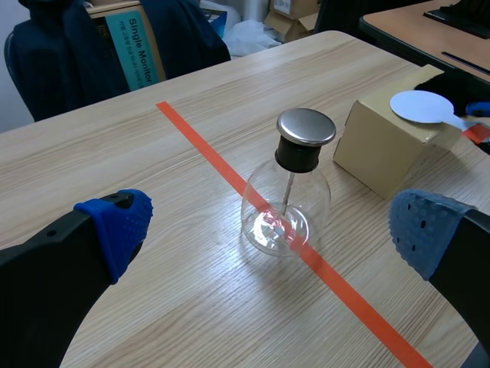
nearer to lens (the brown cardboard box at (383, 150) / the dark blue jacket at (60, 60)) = The brown cardboard box
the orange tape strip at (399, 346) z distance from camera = 283 millimetres
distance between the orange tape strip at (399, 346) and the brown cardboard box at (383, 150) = 214 millimetres
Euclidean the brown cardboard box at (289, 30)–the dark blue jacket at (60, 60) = 1963 millimetres
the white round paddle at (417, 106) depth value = 351 millimetres
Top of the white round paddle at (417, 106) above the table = 111 millimetres
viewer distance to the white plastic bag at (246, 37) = 2146 millimetres
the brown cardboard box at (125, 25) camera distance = 535 millimetres
